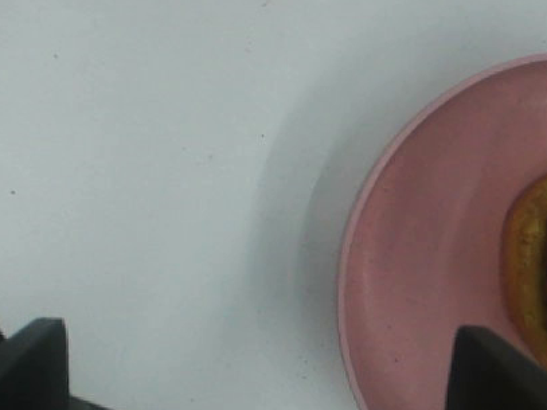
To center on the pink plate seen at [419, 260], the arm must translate right.
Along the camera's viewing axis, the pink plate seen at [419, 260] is 0.294 metres out.
